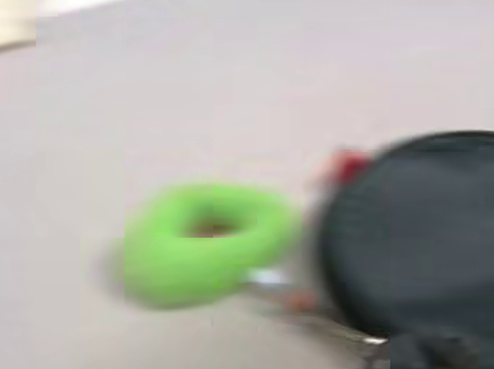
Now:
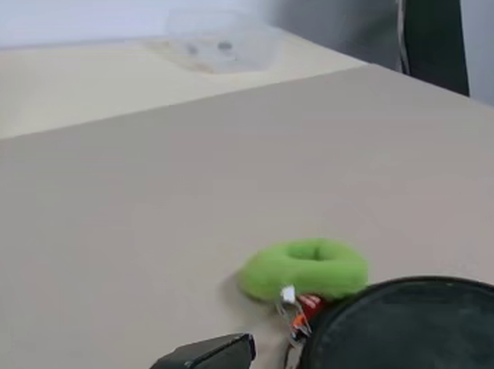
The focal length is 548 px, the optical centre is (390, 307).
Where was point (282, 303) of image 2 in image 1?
moved
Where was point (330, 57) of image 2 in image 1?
out of view
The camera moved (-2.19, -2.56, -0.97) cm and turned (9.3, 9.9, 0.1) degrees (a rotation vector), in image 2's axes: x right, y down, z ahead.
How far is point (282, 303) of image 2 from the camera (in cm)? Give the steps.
Same point in image 1: it moved, so can't triangulate
Depth: about 29.0 cm
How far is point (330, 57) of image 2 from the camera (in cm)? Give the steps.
Same point in image 1: out of view, so can't triangulate
Depth: about 79.8 cm
